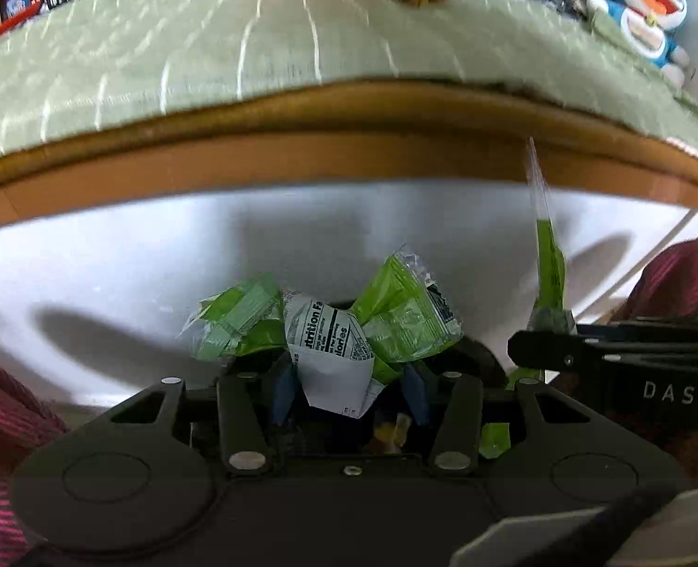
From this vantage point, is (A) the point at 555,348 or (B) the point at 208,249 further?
(B) the point at 208,249

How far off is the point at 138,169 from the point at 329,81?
0.108 metres

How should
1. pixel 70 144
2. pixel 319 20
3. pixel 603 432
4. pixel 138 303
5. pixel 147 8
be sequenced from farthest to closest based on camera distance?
pixel 138 303, pixel 147 8, pixel 319 20, pixel 70 144, pixel 603 432

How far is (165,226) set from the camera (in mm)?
217

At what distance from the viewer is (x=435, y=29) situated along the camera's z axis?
145 millimetres

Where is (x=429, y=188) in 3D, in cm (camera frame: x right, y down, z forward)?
(5.6, -6.5, 23.1)

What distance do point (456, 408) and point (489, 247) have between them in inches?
10.02

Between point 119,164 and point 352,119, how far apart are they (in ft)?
0.391

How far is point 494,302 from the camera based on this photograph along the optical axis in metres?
0.399

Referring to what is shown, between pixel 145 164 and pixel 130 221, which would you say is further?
pixel 130 221

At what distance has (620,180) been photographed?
20.5 cm

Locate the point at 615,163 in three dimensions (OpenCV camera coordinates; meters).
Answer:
(0.191, -0.084, 0.185)

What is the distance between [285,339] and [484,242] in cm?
22.6

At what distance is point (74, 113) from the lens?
0.096 m

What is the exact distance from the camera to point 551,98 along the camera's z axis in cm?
12.9

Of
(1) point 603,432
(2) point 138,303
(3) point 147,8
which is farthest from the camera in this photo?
(2) point 138,303

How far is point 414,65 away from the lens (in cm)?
11.9

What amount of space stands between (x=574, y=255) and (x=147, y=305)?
0.461 metres

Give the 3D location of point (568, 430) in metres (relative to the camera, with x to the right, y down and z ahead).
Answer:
(0.048, 0.033, 0.061)

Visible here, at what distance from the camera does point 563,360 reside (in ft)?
0.438

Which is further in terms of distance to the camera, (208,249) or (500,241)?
(500,241)

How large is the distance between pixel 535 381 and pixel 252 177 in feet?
0.513

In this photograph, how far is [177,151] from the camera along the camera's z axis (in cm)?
14.6
